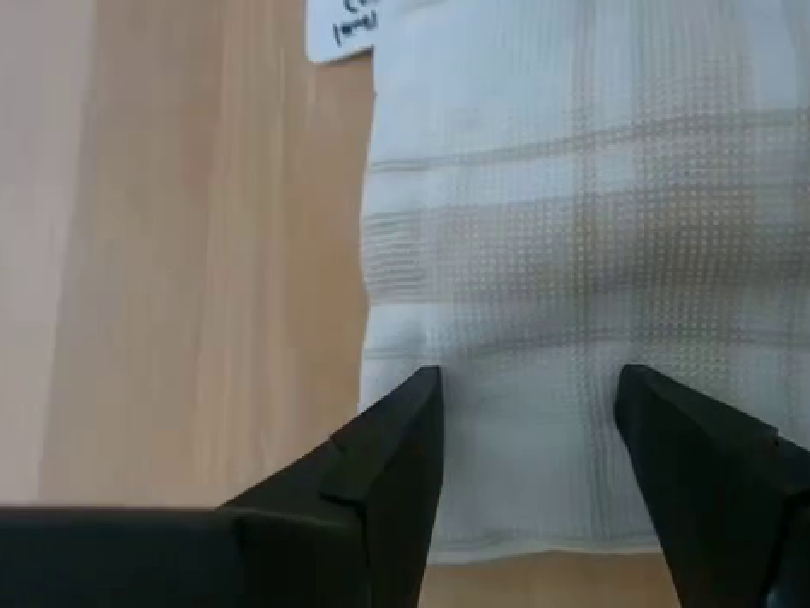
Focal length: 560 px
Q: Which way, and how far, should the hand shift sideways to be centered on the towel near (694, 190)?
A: 2.9 cm to the right
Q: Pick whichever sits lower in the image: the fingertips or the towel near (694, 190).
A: the fingertips
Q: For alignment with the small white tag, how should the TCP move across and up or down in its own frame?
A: 4.7 cm to the left, then 7.3 cm up
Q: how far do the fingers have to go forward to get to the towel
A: 0.8 cm
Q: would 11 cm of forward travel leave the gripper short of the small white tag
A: no
